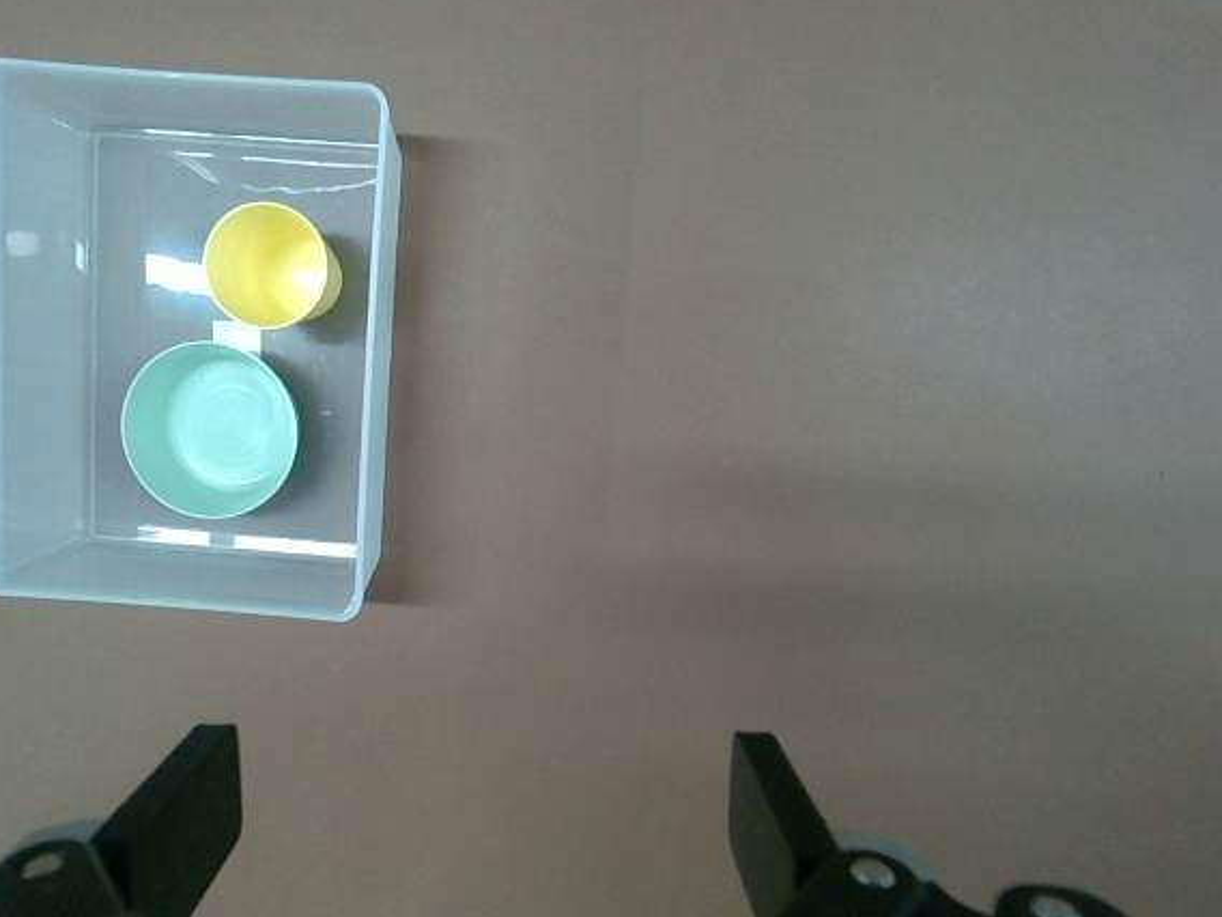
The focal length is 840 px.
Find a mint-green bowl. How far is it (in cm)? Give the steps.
Pixel: (211, 422)
Opposite edges: (125, 397), (291, 463)
Size in pixels = sqrt((291 - 125)**2 + (463 - 397)**2) = 179 px
Physical size ~ 11.8 cm
Distance = focal length * physical size / size in pixels = 840 * 11.8 / 179 = 55.4 cm
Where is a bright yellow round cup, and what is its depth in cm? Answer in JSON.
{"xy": [272, 270], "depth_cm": 58.3}
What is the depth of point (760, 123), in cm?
57.6
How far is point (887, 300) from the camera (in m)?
0.588
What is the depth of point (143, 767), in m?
0.634
